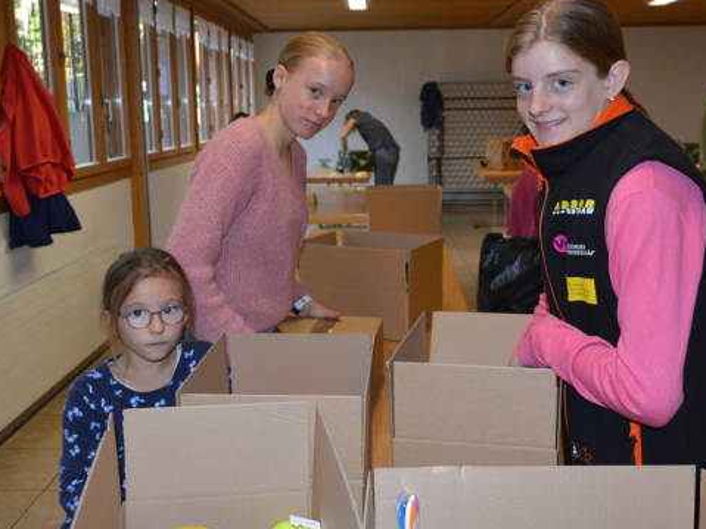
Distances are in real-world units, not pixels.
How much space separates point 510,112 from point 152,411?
38.4 feet

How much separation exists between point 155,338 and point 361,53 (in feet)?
36.1

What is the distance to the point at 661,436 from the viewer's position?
113cm

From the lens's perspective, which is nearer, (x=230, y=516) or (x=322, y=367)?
(x=230, y=516)

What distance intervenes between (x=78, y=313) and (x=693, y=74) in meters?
10.6

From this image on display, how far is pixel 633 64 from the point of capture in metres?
12.0

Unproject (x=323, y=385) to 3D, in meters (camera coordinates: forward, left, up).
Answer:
(1.59, 0.06, -0.24)

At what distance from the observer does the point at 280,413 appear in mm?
1082

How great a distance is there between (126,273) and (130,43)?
4941 millimetres

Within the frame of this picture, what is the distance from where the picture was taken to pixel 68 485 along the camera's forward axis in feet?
4.82

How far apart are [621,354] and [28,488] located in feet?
9.41

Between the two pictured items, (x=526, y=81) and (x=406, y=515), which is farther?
(x=526, y=81)

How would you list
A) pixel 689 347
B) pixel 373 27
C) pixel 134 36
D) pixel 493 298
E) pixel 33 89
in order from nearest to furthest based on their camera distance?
pixel 689 347 → pixel 493 298 → pixel 33 89 → pixel 134 36 → pixel 373 27

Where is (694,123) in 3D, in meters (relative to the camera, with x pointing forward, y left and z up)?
(12.15, -5.25, 2.17)

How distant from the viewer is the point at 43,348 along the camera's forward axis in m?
4.06

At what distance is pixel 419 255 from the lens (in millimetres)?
2444

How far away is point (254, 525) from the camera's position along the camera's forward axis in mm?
1107

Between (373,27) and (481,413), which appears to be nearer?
(481,413)

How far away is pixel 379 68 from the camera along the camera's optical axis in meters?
12.2

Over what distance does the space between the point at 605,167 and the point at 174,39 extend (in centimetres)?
763

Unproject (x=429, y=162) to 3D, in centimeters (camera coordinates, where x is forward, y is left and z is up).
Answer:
(1245, -120, 160)

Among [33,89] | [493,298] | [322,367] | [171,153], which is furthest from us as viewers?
[171,153]

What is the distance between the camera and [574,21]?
3.62 ft
